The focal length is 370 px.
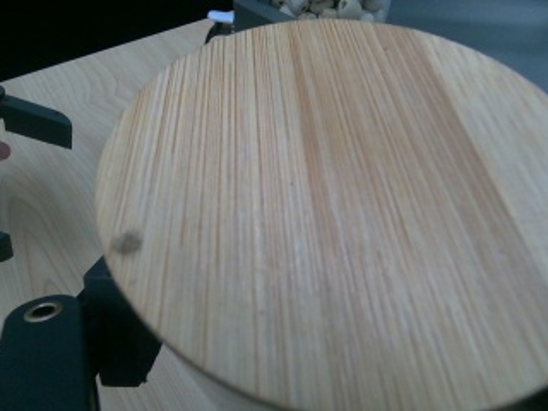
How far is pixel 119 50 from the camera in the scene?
43.2 centimetres

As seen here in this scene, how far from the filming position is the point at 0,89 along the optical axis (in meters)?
0.207

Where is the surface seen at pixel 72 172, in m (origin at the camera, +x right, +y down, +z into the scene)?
(-0.163, -0.027, 0.300)

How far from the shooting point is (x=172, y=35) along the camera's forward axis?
45.8 centimetres

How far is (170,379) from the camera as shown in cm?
19.8

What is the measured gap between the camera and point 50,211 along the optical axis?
274 millimetres

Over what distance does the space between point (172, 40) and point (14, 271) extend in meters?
0.323

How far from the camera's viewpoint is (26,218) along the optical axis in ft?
0.883

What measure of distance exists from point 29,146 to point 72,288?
0.160 metres

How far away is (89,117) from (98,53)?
12.4cm

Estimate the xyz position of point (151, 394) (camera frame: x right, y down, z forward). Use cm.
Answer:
(-6.4, 9.8, 19.3)

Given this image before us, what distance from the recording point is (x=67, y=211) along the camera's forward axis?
0.274 metres

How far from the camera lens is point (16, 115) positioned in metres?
0.206

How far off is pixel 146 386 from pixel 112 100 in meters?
0.278

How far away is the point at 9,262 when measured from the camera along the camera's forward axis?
245mm

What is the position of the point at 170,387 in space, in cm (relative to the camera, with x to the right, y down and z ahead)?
(-5.4, 9.6, 19.5)

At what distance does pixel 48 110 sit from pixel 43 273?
10.5 cm
